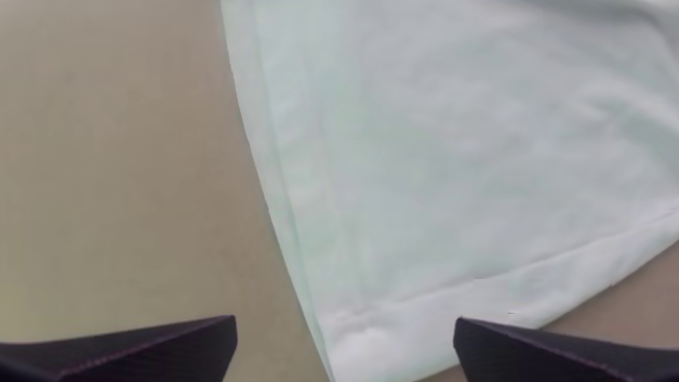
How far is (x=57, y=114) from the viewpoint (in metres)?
0.211

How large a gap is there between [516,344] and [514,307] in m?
0.144

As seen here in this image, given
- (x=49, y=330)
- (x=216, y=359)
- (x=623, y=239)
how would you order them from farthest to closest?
(x=623, y=239), (x=49, y=330), (x=216, y=359)

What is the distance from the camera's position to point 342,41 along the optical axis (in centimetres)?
22.7

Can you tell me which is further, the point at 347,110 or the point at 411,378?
the point at 347,110

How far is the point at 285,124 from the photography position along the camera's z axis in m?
0.213

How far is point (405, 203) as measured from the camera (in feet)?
0.677

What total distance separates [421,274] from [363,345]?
0.050 metres

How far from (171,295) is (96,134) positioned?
11.9 centimetres

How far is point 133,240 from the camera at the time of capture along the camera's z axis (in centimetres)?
19.5

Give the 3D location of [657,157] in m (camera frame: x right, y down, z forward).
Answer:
(0.263, -0.037, 0.226)

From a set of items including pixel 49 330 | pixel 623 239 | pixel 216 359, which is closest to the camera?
pixel 216 359

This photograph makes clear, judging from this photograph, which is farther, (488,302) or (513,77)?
(513,77)

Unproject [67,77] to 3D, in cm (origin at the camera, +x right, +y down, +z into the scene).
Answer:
(-20.3, -9.2, 21.7)

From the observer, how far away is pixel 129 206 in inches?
7.85

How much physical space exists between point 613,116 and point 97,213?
1.217 ft

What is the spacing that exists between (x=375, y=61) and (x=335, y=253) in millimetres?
121

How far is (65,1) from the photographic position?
0.234 m

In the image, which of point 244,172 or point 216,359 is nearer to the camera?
point 216,359

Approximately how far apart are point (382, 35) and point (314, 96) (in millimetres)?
64

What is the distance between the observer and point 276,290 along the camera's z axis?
19.3 cm

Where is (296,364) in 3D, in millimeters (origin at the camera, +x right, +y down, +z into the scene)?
(-23, 93, 185)

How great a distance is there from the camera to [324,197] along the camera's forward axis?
205 millimetres
